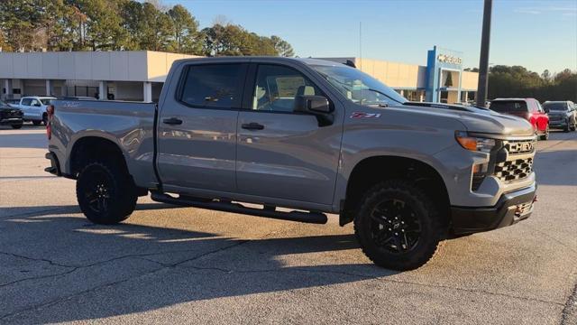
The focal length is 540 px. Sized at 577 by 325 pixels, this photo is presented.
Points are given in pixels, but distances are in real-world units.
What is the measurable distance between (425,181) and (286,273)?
164 cm

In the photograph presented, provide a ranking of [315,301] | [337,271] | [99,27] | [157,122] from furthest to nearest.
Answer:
[99,27] → [157,122] → [337,271] → [315,301]

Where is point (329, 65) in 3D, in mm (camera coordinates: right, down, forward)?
(471, -1113, 6246)

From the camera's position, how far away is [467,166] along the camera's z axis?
4.81m

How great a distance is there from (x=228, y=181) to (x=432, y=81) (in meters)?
46.8

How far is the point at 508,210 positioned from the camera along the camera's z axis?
16.2ft

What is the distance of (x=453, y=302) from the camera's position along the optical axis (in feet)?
14.8

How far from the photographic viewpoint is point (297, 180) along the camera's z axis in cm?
561

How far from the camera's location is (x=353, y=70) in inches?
255

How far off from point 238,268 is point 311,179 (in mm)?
1152

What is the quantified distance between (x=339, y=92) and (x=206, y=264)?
7.21 ft

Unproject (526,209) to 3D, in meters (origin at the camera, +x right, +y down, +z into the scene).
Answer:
(2.33, 0.46, 5.32)

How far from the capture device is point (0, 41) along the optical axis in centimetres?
7350

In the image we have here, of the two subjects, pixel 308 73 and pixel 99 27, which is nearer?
pixel 308 73

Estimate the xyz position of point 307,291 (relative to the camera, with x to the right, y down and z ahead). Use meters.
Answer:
(0.17, 1.13, 4.77)

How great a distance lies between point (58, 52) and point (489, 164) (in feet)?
171

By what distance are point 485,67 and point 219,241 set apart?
10.6 meters

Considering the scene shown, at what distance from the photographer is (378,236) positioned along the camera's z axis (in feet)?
17.5

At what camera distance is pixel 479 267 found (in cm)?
550

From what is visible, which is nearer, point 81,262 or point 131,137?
point 81,262

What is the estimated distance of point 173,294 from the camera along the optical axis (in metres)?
4.64

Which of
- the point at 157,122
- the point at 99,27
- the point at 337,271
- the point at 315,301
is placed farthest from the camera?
the point at 99,27

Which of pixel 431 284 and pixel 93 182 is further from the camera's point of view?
pixel 93 182
